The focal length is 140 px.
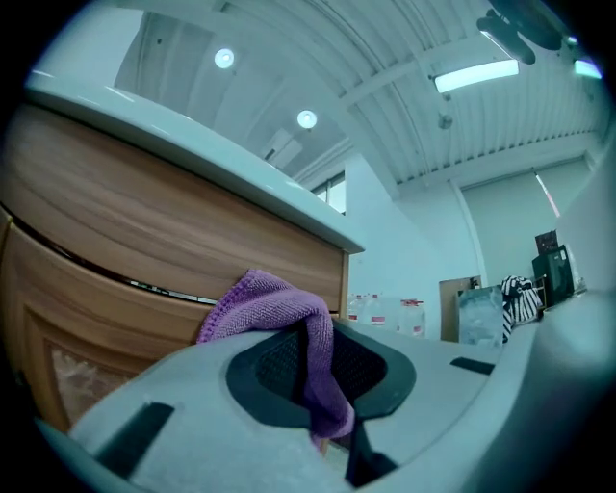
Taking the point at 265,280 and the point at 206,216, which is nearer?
the point at 206,216

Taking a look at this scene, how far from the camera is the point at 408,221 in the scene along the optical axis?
2.326 m

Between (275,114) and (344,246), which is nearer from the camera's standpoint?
(344,246)

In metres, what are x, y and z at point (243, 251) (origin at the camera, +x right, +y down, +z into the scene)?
(-0.045, 0.004, 0.090)

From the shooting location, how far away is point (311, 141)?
406.0cm

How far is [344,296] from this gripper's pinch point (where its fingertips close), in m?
0.054

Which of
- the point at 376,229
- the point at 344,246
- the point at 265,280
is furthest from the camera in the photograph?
the point at 376,229

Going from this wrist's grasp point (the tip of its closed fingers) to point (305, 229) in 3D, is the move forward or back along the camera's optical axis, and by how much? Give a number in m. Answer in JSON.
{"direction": "forward", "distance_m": 0.022}

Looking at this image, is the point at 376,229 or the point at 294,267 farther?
the point at 376,229

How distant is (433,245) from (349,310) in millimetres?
1667

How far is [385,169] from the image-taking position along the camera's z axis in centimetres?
212.5

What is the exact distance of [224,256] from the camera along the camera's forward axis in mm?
81

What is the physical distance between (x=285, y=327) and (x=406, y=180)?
3309 millimetres

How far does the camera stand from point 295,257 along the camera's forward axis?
120 millimetres

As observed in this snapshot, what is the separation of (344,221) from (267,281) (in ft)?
0.315

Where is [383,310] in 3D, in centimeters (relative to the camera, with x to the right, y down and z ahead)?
(83.2, 75.7, 153.3)

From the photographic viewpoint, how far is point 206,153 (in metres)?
0.065

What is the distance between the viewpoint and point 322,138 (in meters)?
3.918

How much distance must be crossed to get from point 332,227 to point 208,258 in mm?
103

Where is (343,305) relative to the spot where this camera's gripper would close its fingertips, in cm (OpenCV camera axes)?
(2.6, 1.2, 4.2)

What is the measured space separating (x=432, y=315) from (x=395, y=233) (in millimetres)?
1496

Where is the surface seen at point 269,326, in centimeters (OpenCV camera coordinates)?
(-2.6, 4.9, 8.0)

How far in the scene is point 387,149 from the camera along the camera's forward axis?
6.350ft

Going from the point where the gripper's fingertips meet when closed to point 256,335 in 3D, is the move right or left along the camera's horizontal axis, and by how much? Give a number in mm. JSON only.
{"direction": "left", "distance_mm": 41}

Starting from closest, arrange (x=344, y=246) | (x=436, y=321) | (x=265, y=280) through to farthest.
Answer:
(x=265, y=280) < (x=344, y=246) < (x=436, y=321)

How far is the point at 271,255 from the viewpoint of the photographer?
0.345 ft

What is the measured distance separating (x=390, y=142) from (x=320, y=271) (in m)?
2.593
